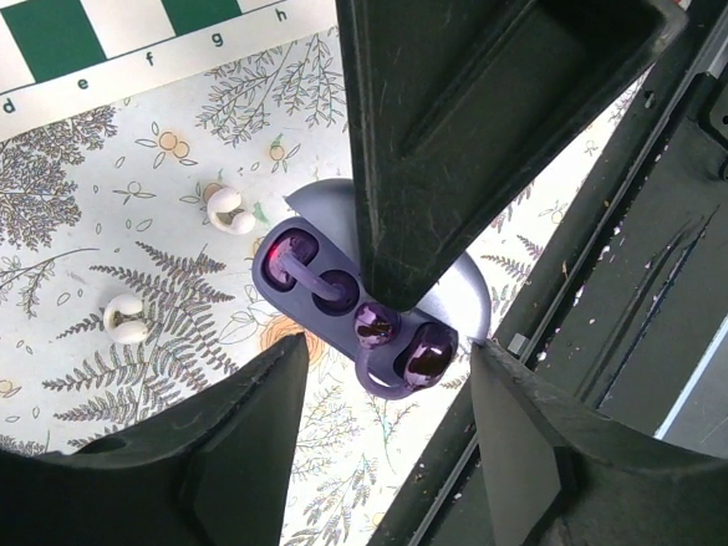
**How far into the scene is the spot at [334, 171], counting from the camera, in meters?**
approx. 0.317 meters

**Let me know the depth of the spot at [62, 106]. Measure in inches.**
approx. 11.3 inches

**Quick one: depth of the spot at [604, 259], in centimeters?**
approx. 35.8 centimeters

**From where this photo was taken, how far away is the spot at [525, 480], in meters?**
approx. 0.081 meters

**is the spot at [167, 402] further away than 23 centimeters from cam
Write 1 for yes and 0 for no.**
1

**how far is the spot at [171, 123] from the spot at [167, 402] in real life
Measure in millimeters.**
approx. 160 millimeters

